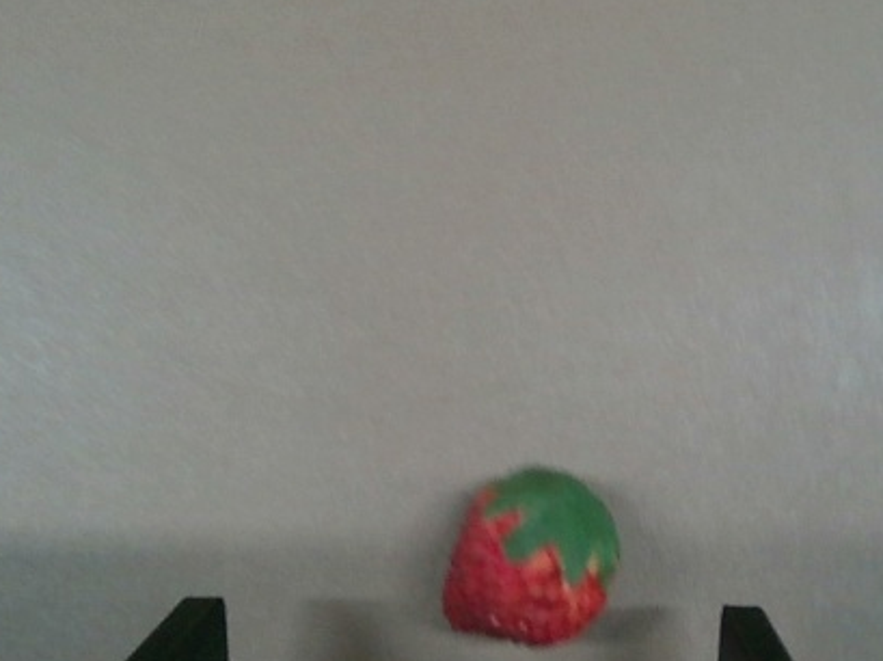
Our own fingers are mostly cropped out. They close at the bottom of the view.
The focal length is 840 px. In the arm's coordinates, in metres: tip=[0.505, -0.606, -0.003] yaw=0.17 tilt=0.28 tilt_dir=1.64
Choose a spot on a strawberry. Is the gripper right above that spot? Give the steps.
Strawberry: at (536, 554)
Spot straight below the gripper: (475, 648)
Error right in the picture ≈ 0.012 m
Error up in the picture ≈ 0.019 m
Picture right, in the arm's axes = (cos(yaw), sin(yaw)) = (cos(0.17), sin(0.17)) = (0.986, 0.169)
Picture up, in the arm's axes = (-sin(yaw), cos(yaw)) = (-0.169, 0.986)
Move = error right * picture right + error up * picture up = 0.012 * (0.986, 0.169) + 0.019 * (-0.169, 0.986) = (0.009, 0.021) m
Target = tip + move = (0.505, -0.606) + (0.009, 0.021) = (0.514, -0.585) m
Distance to move = sqrt(0.009^2 + 0.021^2) = 0.023 m
Lined up (within 0.02 m)? 0.023 >= 0.02, so no
